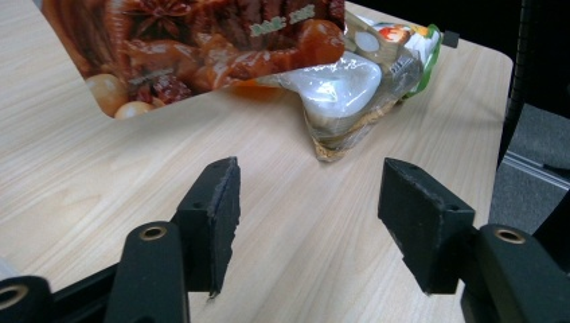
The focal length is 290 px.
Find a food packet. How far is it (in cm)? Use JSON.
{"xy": [157, 50], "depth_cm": 18.1}
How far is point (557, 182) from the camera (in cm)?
111.6
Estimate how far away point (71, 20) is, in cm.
15.7
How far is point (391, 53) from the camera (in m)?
0.272
